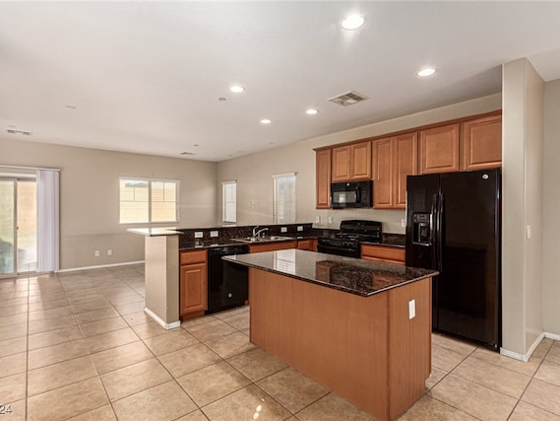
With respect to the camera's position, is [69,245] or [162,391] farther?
[69,245]

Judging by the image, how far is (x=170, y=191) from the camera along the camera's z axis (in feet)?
25.9

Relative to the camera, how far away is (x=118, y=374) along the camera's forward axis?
8.12 feet

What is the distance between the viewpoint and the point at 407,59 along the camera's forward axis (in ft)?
9.02

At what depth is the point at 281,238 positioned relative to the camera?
16.2 ft

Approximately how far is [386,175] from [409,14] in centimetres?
255

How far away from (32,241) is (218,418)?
6.21 meters

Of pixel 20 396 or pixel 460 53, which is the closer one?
pixel 20 396

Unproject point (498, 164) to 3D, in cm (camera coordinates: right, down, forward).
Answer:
(233, -49, 334)

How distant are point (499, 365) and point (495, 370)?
0.12 m

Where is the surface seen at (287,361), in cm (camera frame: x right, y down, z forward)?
(6, 129, 262)

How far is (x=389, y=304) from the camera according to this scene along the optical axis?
6.13 ft

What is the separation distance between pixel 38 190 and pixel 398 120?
6806 millimetres

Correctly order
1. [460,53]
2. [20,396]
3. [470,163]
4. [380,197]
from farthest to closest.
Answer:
1. [380,197]
2. [470,163]
3. [460,53]
4. [20,396]

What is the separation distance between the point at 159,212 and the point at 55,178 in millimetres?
2306

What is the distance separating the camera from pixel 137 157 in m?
7.26

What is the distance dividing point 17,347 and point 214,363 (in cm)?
201

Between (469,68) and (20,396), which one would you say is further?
(469,68)

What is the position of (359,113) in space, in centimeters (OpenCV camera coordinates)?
(113, -137, 437)

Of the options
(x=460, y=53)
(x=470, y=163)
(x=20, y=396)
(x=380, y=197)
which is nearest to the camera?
(x=20, y=396)

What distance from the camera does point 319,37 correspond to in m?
2.38

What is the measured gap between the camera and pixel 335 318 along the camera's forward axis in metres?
2.21

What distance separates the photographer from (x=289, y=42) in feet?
7.99
